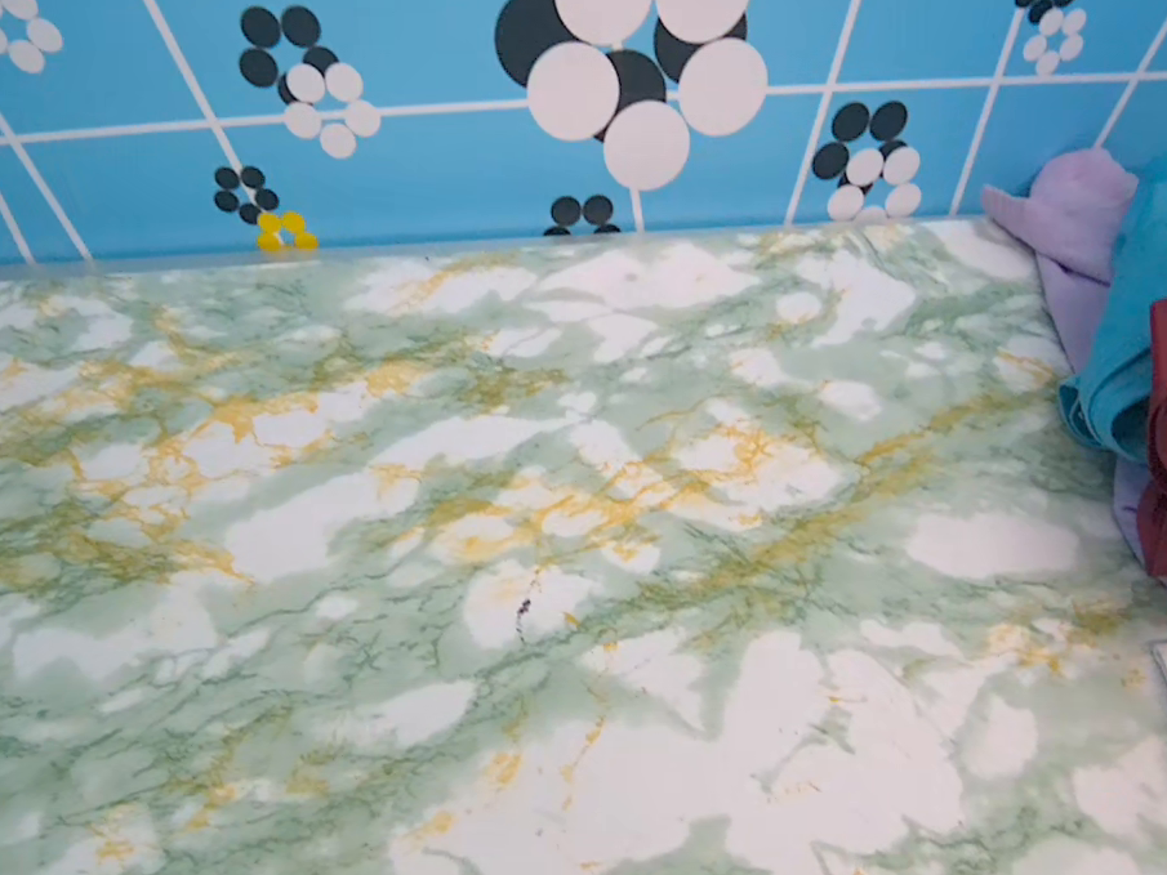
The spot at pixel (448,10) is 11.6 cm above the table.
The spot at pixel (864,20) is 10.4 cm above the table.
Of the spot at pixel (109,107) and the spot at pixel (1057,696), the spot at pixel (109,107) is higher.
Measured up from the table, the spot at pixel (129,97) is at 7.9 cm.
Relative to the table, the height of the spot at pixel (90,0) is 12.7 cm.
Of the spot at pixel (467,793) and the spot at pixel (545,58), the spot at pixel (467,793) is lower.
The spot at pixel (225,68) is 9.2 cm above the table.
